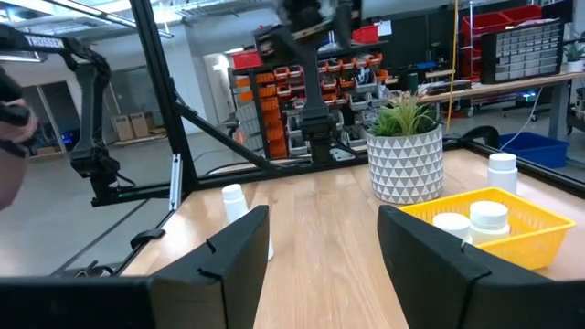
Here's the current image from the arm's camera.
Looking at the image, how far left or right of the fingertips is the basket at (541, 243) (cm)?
right by 25.1 cm
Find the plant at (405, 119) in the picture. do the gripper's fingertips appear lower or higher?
lower
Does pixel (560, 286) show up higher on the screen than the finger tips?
no
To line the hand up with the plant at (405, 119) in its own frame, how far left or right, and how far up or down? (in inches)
right by 6.9 in, then down by 1.8 in
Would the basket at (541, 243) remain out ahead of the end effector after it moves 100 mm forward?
yes
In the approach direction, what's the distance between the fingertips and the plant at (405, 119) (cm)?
approx. 40.3 cm
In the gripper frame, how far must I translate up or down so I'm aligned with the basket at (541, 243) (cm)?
down by 13.1 cm
